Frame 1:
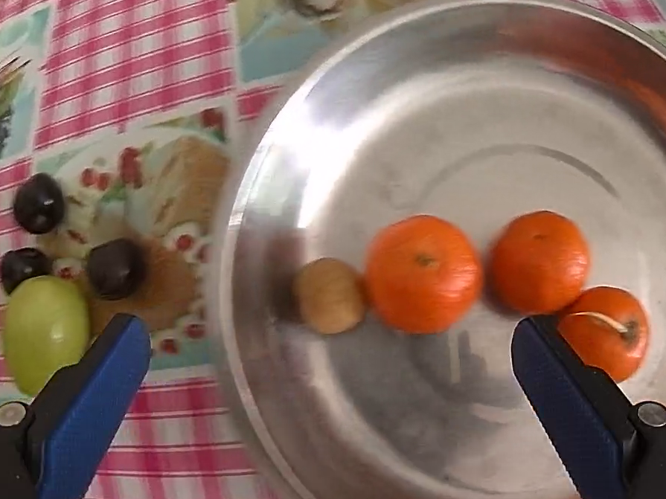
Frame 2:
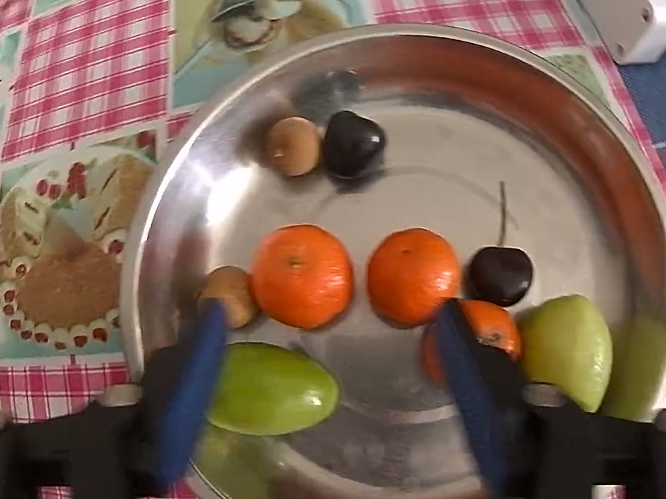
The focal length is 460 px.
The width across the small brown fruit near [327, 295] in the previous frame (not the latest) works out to 2.3 cm.
